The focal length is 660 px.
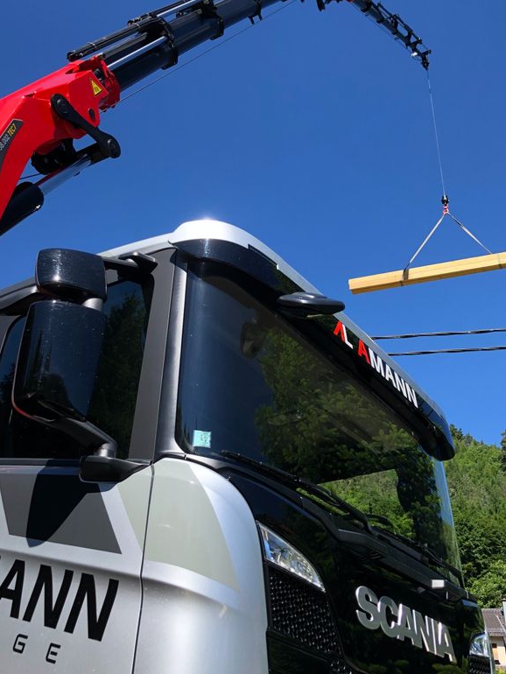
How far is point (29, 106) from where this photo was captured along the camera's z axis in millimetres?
5109

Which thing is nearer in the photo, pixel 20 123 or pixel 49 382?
pixel 49 382

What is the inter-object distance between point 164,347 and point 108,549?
1.98 ft

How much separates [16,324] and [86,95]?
3985mm

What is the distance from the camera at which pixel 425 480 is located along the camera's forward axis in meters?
3.32

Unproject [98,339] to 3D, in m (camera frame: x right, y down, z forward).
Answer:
(-0.44, 0.01, 1.89)

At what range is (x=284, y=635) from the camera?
169 centimetres

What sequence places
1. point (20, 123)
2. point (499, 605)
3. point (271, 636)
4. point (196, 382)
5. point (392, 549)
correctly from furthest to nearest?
point (499, 605), point (20, 123), point (392, 549), point (196, 382), point (271, 636)

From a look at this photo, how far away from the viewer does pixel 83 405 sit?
1.81 m

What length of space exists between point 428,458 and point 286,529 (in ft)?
5.85

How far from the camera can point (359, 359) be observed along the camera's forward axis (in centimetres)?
282

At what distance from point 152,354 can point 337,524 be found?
0.78 m

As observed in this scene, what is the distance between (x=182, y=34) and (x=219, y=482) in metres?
6.96

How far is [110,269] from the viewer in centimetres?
229

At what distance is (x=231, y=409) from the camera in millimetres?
2071

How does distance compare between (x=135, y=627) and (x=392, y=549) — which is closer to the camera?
(x=135, y=627)

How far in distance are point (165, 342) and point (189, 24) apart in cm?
673

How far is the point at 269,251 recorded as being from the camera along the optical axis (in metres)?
2.45

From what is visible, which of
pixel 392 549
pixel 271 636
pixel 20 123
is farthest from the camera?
pixel 20 123

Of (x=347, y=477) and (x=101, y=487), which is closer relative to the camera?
(x=101, y=487)

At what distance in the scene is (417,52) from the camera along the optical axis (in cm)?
1293

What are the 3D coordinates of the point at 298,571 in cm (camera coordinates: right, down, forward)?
(12, 63, 181)

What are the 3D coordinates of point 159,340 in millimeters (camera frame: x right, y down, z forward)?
(-289, 12, 2054)
